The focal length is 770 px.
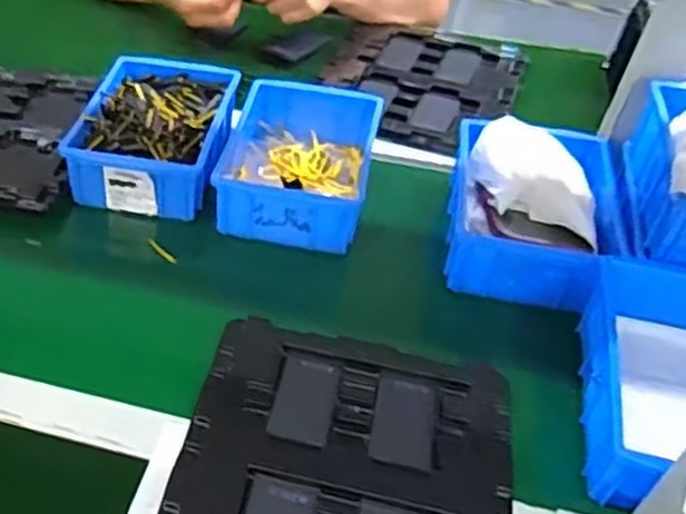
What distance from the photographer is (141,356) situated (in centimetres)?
75.3

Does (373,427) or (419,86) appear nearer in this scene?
(373,427)

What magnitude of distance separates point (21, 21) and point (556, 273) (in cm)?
75.6

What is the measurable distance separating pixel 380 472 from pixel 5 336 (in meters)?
0.406

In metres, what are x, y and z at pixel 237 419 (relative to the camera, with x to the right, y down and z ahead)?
(-0.077, 0.119, 0.548)

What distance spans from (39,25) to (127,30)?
0.383ft

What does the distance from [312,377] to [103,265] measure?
10.68 inches

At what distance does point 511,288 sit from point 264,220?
221 millimetres

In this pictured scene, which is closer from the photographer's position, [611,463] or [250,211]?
[611,463]

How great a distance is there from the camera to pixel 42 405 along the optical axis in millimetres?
539

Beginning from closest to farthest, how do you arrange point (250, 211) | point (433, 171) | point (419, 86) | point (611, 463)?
1. point (611, 463)
2. point (250, 211)
3. point (433, 171)
4. point (419, 86)

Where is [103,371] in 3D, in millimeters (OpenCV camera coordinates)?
(-242, 114, 744)

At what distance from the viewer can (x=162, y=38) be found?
1.033 metres

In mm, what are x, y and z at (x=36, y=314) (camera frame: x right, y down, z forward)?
(-304, 55, 723)

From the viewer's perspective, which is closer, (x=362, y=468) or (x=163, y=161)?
(x=362, y=468)

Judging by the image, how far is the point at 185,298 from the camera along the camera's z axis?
2.497 ft

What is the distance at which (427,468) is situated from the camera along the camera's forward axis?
542 mm

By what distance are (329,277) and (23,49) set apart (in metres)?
0.544

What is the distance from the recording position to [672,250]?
668 millimetres

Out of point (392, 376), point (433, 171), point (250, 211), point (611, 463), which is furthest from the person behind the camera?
point (433, 171)

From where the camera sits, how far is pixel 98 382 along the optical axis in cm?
74.3

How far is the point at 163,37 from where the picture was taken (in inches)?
40.72

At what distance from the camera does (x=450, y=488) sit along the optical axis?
53.3 cm
